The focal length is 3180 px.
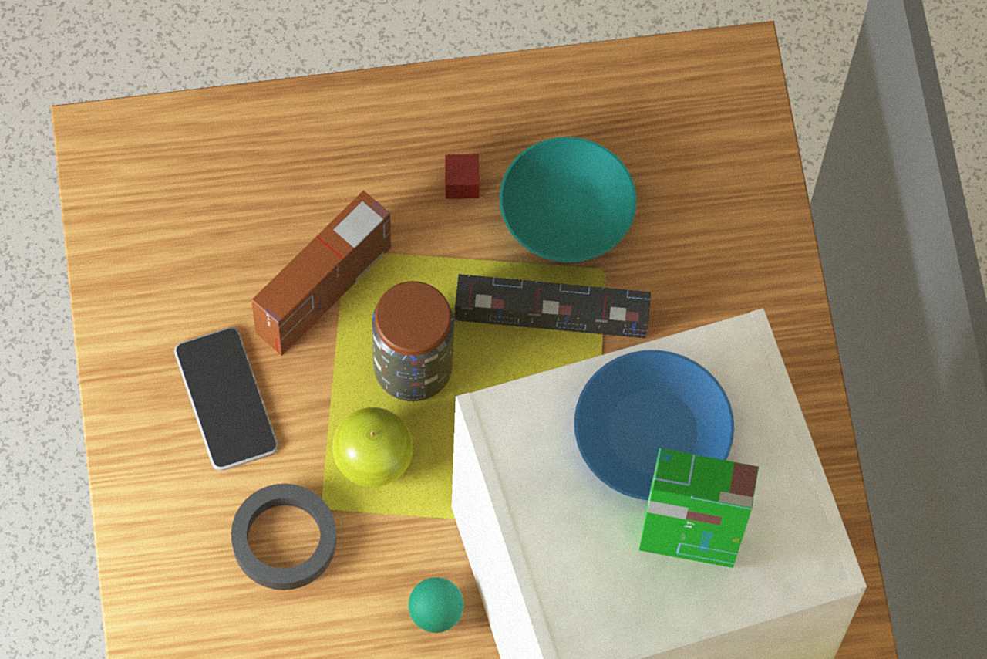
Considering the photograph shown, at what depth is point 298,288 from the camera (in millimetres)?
3292

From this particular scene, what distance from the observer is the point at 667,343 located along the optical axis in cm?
302.4

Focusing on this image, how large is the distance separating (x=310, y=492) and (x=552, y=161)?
459 mm

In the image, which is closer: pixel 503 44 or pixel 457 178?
pixel 457 178

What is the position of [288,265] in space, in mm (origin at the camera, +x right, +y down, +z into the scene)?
(-213, -66, 3301)

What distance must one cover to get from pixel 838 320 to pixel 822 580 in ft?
3.467

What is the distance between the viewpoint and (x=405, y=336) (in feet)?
10.567

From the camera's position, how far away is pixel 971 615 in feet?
11.161

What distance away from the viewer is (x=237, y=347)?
11.021 ft

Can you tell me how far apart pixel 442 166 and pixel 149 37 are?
3.845 ft

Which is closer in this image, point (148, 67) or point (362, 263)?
point (362, 263)

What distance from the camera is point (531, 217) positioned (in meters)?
3.427

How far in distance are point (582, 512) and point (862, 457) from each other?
1025mm

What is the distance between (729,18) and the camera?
14.917ft

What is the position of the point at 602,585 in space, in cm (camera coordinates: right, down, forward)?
(10.1, 23.6, 293.4)

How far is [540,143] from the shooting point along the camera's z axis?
342.5 cm

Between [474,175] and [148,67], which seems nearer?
[474,175]

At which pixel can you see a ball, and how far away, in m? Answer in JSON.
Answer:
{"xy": [436, 605], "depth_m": 3.212}
